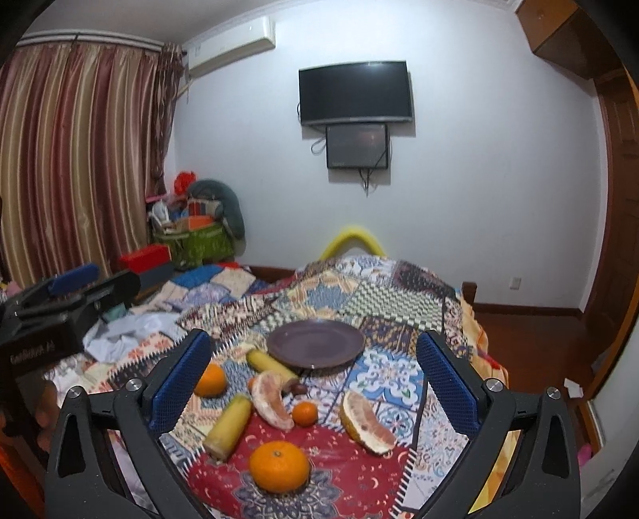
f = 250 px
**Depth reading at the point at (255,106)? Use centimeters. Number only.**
156.7

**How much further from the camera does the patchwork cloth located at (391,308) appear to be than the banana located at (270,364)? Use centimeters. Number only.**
23.2

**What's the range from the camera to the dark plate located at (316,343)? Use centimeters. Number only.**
48.8

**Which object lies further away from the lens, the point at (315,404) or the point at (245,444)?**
point at (315,404)

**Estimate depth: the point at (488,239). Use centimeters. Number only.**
135.0

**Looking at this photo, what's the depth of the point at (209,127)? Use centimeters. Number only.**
174.5

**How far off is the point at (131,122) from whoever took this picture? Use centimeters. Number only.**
135.3

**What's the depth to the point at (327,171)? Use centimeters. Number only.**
158.1

